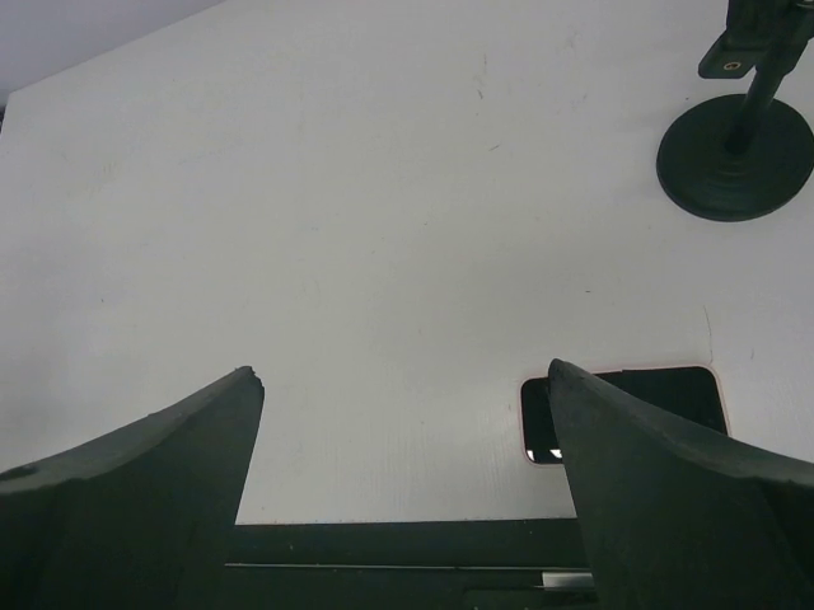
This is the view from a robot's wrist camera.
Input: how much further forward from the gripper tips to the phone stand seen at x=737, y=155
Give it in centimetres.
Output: about 26.7 cm
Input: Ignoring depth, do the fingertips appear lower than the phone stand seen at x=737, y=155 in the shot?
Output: yes
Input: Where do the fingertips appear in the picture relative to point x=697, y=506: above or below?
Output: above
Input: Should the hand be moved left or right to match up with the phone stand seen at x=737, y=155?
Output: right
